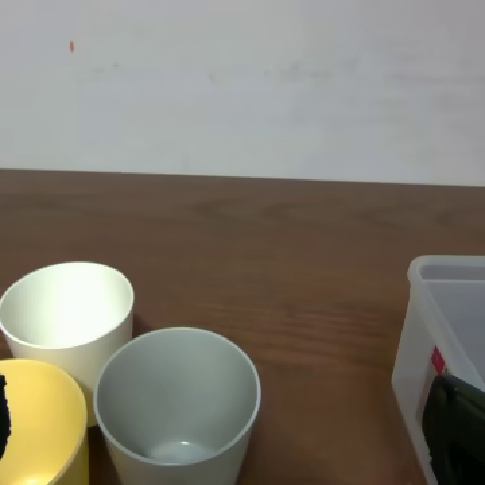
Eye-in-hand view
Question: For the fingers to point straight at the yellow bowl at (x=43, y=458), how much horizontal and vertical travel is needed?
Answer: Left: 0.088 m, down: 0.133 m.

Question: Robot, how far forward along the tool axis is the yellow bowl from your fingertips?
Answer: 0.086 m.

